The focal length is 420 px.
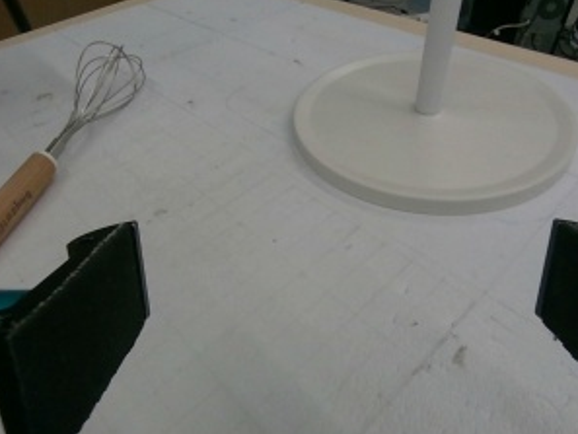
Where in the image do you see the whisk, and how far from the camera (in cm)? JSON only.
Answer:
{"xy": [30, 178], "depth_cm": 29.1}

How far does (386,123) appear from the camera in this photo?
1.022 feet

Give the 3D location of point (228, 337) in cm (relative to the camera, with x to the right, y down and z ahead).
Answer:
(-2.9, 5.9, 20.7)

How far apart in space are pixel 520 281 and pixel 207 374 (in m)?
0.163

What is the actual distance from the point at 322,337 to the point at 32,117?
35.0 centimetres

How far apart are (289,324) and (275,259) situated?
0.142ft

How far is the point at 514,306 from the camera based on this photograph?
20.4cm

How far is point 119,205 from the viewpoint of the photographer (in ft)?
0.948

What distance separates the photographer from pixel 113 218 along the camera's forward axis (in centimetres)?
27.9

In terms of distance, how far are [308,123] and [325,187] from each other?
6.4 cm

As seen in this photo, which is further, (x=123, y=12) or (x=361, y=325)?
(x=123, y=12)

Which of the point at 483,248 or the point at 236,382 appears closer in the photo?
the point at 236,382

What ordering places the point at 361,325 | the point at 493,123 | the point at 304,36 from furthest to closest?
1. the point at 304,36
2. the point at 493,123
3. the point at 361,325

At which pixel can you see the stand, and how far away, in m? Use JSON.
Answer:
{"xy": [436, 133], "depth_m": 0.298}

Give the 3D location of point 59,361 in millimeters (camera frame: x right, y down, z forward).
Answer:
(-34, 21, 62)

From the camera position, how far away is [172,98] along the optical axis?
39.3 cm

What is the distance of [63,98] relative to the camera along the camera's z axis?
41.5cm

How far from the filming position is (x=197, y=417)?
18.0 cm

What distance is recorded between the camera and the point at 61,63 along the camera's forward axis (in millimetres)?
478
